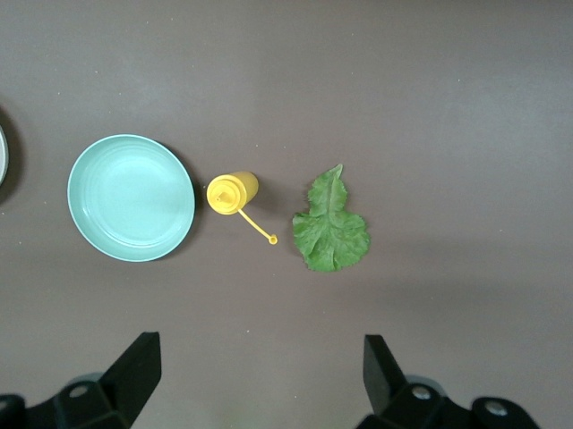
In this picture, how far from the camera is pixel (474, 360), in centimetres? 59.1 cm.
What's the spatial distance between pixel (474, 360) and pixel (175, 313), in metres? Just about 0.520 m.
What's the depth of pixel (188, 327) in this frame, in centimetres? The depth is 59.7 cm.
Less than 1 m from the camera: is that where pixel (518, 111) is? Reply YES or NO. YES.
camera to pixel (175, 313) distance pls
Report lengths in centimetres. It's about 59.2 cm away.
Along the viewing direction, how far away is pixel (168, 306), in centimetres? Pixel (168, 306) sits about 59.0 cm away.
